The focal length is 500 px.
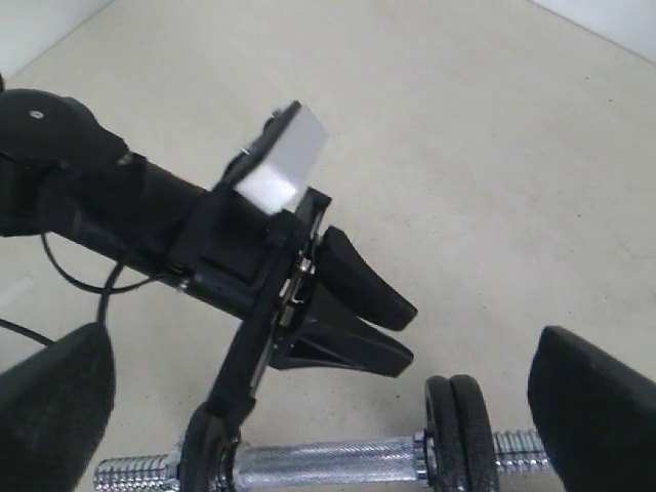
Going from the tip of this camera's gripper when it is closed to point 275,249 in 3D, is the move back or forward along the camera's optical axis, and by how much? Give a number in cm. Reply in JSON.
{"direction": "forward", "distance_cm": 13.2}

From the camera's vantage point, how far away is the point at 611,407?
0.292 ft

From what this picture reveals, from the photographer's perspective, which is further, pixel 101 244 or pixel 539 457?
pixel 539 457

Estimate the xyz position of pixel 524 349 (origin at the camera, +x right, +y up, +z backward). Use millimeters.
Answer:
(142, -90, -366)

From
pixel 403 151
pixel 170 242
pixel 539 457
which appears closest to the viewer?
pixel 170 242

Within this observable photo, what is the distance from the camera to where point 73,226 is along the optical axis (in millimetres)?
254

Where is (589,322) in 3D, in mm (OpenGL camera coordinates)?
(187, -70, -361)

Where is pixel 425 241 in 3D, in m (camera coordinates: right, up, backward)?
(0.085, -0.015, -0.431)

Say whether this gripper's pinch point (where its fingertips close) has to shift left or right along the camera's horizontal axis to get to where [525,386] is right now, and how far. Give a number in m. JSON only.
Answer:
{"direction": "right", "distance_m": 0.138}

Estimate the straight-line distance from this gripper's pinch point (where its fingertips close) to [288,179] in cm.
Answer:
12.6

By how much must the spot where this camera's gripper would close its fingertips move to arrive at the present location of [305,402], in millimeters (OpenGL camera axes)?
(-16, -107, -275)

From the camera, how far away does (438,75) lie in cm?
51.9

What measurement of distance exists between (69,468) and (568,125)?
45.2 centimetres

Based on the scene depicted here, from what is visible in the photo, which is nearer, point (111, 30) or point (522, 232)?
point (522, 232)

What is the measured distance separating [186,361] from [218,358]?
1.24 inches

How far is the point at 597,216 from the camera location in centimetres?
39.7

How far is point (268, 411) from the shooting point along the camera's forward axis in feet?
1.313

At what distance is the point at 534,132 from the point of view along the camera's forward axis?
17.77 inches

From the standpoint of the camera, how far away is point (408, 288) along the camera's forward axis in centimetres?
41.5

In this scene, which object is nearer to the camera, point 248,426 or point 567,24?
point 248,426

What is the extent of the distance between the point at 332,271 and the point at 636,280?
0.779 feet

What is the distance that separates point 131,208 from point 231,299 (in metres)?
0.067

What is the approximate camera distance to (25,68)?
79.0cm

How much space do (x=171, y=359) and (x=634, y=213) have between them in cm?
39.9

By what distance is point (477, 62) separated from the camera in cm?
51.2

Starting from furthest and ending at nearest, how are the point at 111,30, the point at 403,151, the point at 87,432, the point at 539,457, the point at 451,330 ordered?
the point at 111,30
the point at 403,151
the point at 451,330
the point at 539,457
the point at 87,432

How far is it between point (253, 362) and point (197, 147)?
1.274 feet
